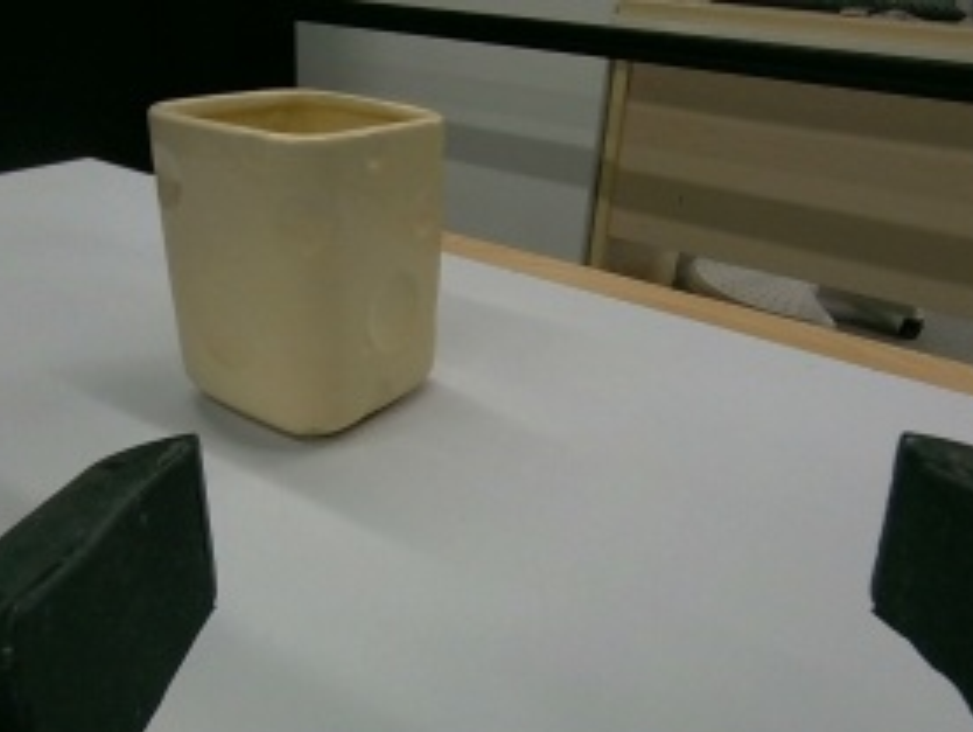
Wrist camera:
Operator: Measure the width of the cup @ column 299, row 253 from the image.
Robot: About 10 cm across.
